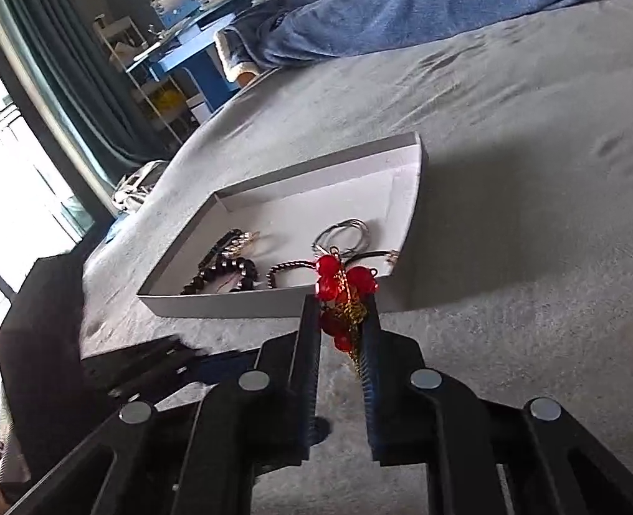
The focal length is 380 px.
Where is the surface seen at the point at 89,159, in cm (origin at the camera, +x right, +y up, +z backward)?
(-131.4, 52.0, -187.3)

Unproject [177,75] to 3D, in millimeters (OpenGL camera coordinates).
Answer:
(-899, 1129, -2122)

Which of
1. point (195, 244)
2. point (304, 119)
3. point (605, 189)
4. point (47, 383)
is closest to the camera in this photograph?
point (47, 383)

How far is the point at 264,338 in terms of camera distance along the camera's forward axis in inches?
11.93

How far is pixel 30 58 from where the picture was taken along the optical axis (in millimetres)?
1437

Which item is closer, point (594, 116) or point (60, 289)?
point (60, 289)

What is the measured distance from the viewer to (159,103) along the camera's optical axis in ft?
6.98

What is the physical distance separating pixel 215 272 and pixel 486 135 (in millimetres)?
327

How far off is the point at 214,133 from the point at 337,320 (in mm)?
825

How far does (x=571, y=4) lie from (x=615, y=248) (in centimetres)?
74.8

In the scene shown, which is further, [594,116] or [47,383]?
[594,116]

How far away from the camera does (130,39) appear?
191.9 centimetres

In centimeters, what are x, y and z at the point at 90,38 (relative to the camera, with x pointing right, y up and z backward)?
(-135.4, 122.3, -167.9)

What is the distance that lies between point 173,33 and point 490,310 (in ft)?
5.88

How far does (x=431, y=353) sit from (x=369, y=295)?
122 mm

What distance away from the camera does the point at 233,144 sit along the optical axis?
761 mm

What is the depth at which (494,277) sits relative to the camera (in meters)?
0.24

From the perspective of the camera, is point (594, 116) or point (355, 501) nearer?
point (355, 501)

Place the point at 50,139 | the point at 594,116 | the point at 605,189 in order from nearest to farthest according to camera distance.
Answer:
the point at 605,189, the point at 594,116, the point at 50,139

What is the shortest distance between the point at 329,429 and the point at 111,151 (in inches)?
84.31

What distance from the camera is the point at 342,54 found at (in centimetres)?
96.6

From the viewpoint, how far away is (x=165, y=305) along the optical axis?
1.234 ft

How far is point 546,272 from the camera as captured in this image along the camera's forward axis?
0.708ft
